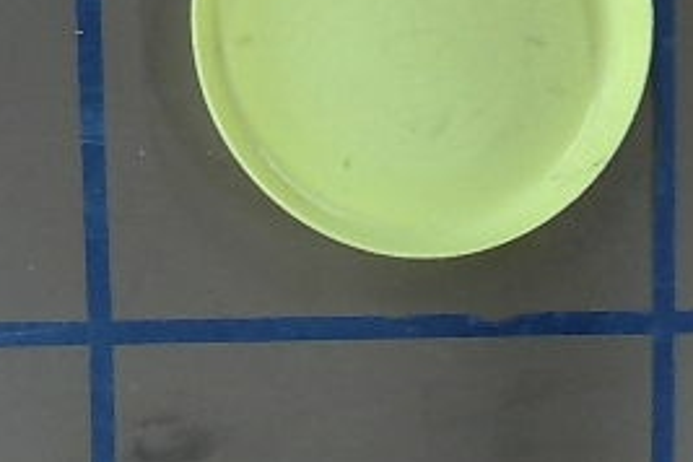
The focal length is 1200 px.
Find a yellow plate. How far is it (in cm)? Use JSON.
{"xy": [426, 19], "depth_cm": 48.9}
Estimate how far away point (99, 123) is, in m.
0.484
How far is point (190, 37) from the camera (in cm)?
48.5
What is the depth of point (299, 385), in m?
0.501
